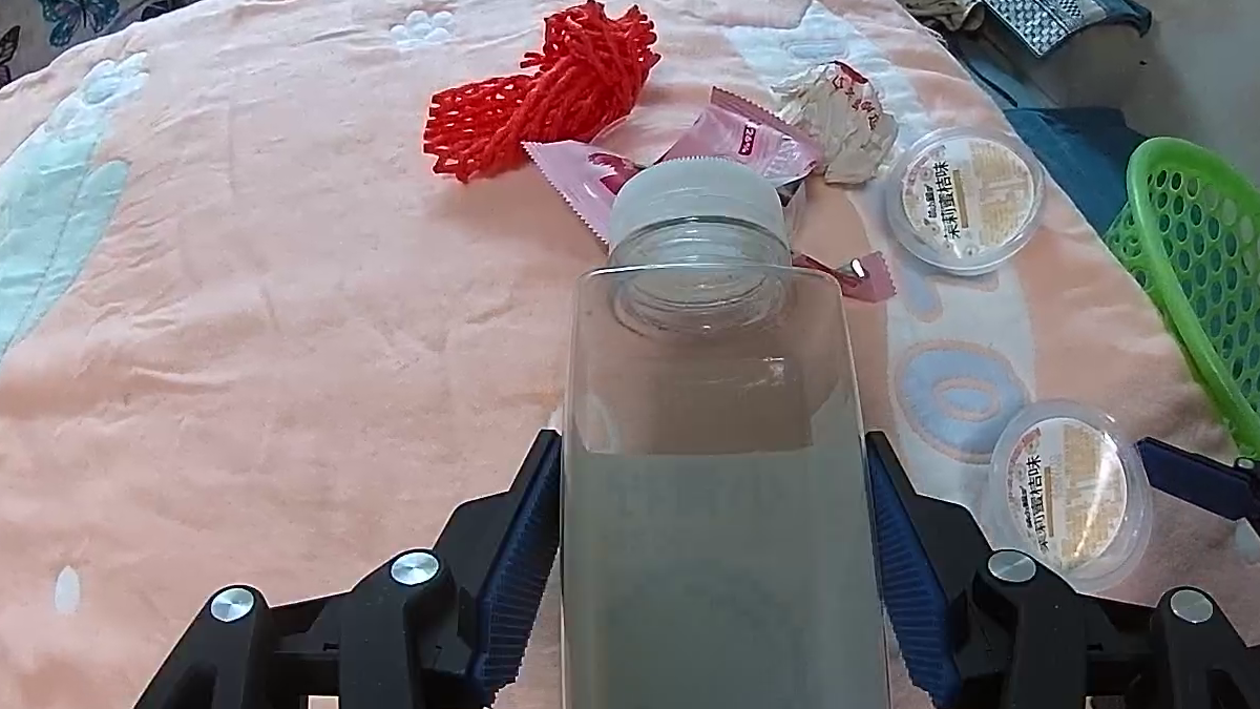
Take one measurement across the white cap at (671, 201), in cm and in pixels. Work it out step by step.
Real size ≈ 3.4 cm
Edges: (614, 201), (778, 201)
Size in pixels = 778 - 614 = 164 px
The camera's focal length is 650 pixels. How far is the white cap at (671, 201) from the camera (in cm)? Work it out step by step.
Distance = focal length × real size / size in pixels = 650 × 3.4 / 164 = 13.5 cm
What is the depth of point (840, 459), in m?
0.104
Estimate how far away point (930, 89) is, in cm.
36.2
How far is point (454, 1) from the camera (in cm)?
36.4
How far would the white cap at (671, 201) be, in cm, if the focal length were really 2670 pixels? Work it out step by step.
Distance = focal length × real size / size in pixels = 2670 × 3.4 / 164 = 55.4 cm
